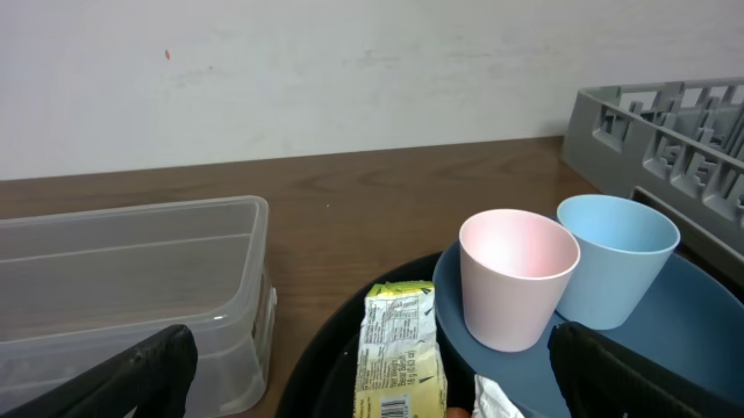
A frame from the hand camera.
(1) If someone looks at a mirrored copy of this photo, which side, left or right, should they search for the pink cup?
Solution: Left
(2) Scanning the camera image from right to left, does the pink cup show up earlier than the gripper?
Solution: Yes
